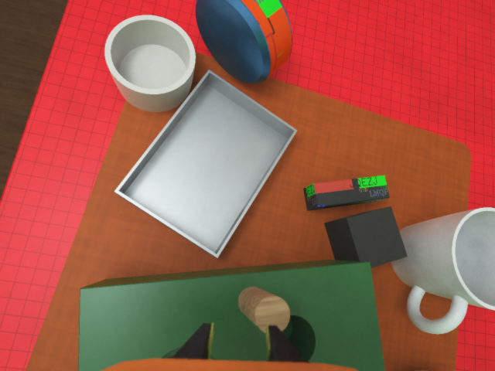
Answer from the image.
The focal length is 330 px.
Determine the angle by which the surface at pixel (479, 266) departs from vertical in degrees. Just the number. 5
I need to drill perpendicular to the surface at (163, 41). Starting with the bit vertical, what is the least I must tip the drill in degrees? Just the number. 86
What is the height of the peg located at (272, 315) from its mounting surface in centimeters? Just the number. 5
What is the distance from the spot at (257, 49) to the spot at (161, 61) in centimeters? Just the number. 10
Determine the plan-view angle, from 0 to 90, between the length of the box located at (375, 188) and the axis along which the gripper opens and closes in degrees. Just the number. 10
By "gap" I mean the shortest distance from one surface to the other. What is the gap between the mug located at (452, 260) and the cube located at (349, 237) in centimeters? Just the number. 1
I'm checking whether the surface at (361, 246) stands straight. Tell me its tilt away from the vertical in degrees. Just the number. 90
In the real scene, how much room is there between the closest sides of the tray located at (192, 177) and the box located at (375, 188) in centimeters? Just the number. 4
